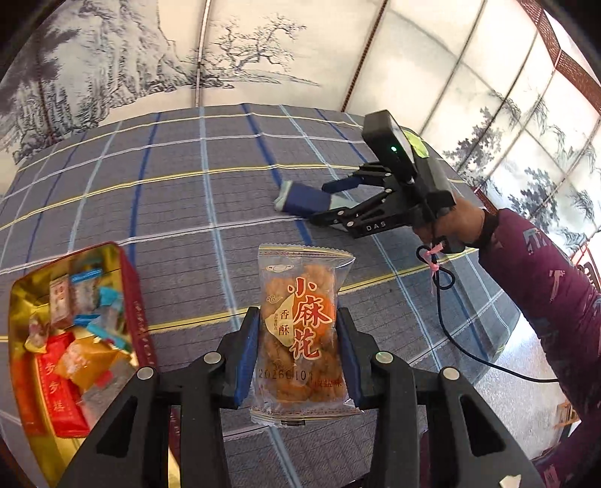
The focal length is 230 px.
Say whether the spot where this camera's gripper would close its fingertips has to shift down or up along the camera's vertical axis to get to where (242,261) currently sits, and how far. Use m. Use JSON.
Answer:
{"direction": "up", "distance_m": 0.029}

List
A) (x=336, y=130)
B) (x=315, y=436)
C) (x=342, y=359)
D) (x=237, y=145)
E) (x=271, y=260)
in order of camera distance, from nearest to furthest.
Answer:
(x=342, y=359), (x=271, y=260), (x=315, y=436), (x=237, y=145), (x=336, y=130)

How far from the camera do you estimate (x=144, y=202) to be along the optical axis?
255 mm

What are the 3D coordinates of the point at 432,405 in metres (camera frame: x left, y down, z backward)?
(-0.047, 0.053, -0.058)

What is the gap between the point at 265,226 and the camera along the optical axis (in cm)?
28.1

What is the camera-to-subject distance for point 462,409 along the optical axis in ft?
0.146

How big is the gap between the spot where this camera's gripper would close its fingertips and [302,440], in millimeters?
133

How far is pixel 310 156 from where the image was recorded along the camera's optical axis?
15.62 inches

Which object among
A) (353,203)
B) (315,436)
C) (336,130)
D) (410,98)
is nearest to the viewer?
(315,436)

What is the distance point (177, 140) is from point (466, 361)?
0.593m

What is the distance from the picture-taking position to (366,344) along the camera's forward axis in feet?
0.280

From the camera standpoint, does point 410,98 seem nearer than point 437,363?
No

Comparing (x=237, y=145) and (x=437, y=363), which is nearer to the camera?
(x=437, y=363)

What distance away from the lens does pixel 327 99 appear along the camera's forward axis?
2.147 ft

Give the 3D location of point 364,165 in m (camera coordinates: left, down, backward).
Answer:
(-0.095, -0.131, -0.308)

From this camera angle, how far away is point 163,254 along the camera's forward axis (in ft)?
0.739

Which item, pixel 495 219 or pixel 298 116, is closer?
pixel 495 219

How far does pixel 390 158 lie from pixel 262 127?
33.3 cm

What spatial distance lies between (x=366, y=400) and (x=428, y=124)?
4.022 feet

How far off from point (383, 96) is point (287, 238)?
0.791 m

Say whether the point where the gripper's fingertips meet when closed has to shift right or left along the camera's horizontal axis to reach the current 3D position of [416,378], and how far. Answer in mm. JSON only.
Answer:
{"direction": "right", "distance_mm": 42}

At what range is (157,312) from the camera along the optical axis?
19.1cm

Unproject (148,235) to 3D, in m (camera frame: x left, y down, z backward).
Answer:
(0.179, -0.024, -0.232)

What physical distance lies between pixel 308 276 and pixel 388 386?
0.066 metres

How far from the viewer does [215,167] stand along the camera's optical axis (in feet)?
1.055

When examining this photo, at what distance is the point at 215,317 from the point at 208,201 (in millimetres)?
156

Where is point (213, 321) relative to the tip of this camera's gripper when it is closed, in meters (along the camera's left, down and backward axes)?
(0.081, 0.028, -0.072)
